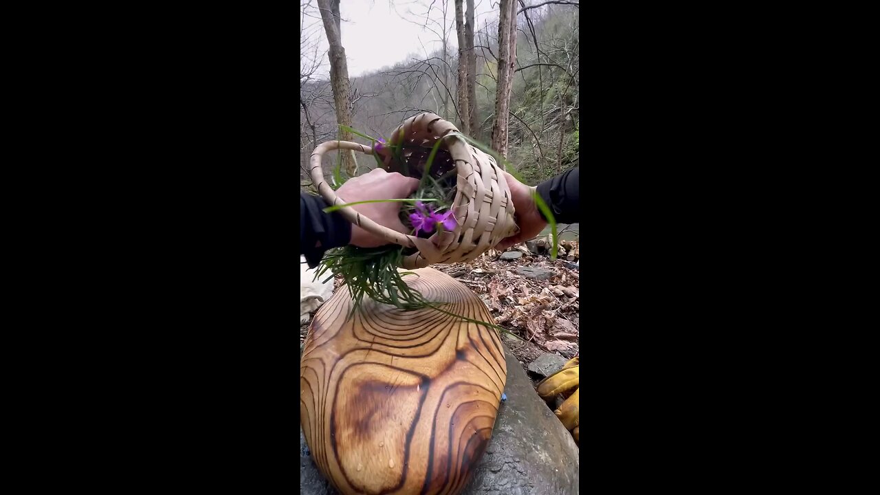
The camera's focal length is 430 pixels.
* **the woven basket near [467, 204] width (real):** 18.3 centimetres.
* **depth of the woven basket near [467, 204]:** 51.3 centimetres.
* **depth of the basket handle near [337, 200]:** 48.3 centimetres.
